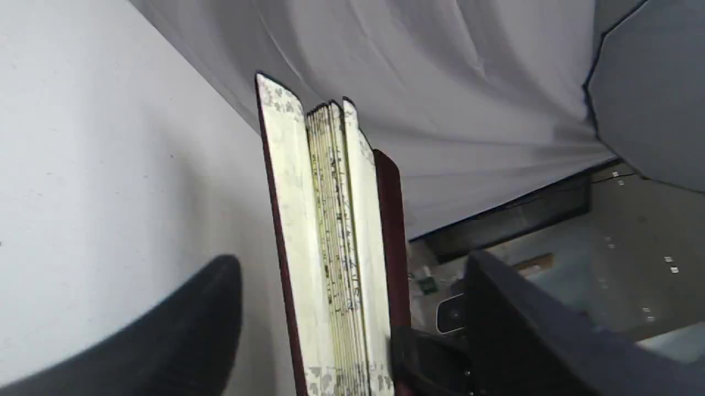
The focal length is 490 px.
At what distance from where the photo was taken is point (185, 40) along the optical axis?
1345mm

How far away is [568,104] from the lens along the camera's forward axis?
6.469 feet

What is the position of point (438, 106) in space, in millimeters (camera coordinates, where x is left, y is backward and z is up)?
(-334, -1817, 230)

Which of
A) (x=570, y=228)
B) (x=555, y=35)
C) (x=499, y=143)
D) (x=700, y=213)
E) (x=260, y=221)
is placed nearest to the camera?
(x=260, y=221)

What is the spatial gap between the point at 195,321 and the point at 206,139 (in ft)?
1.127

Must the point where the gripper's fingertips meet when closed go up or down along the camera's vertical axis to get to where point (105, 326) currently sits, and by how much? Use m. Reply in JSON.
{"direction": "down", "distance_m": 0.044}

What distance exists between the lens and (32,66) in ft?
0.855

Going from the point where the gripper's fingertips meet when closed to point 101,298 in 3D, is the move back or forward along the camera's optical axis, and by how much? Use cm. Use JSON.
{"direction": "forward", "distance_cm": 11.5}

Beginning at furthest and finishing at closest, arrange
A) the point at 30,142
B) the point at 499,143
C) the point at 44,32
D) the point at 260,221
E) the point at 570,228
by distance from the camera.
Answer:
the point at 570,228 → the point at 499,143 → the point at 260,221 → the point at 44,32 → the point at 30,142

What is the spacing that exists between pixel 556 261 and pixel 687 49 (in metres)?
4.722

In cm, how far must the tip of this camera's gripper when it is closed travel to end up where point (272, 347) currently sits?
29.2

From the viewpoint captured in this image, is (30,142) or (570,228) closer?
(30,142)

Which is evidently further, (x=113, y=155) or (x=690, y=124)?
(x=690, y=124)

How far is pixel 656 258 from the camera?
193.84 inches

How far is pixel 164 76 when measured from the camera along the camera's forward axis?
39.4 cm

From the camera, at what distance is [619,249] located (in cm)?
552.0

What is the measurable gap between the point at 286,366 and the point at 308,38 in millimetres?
1181

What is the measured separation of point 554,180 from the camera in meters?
2.446

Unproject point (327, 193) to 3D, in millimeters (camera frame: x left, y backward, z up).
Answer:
(10, -247, -12)

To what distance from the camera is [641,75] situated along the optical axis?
76.18 inches

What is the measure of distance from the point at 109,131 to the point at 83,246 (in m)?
0.083

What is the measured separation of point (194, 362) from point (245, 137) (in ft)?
1.407

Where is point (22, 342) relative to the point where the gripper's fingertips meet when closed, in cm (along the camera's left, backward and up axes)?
(12.6, -7.0, -3.7)

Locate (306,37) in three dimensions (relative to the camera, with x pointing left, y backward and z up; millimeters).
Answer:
(117, -1440, 381)

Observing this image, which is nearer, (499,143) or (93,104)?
(93,104)

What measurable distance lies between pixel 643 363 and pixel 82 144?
0.895ft

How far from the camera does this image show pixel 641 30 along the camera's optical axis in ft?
6.412
